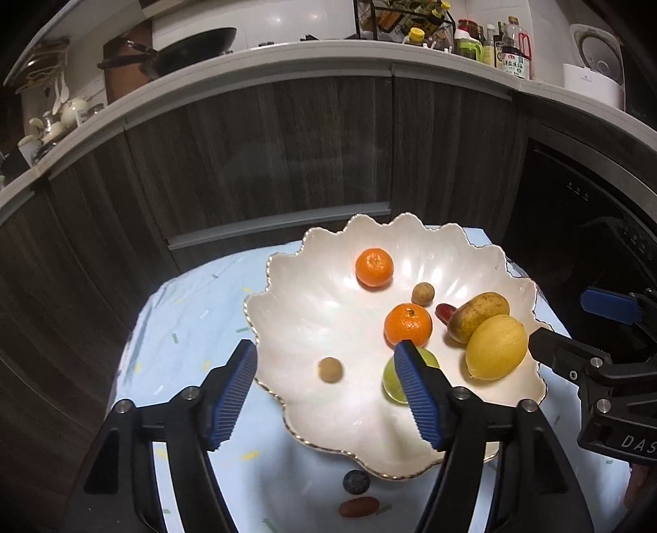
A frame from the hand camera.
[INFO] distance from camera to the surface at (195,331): 272 millimetres
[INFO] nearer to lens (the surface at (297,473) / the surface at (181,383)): the surface at (297,473)
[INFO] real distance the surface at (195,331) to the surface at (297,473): 199 millimetres
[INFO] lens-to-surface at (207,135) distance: 418 millimetres
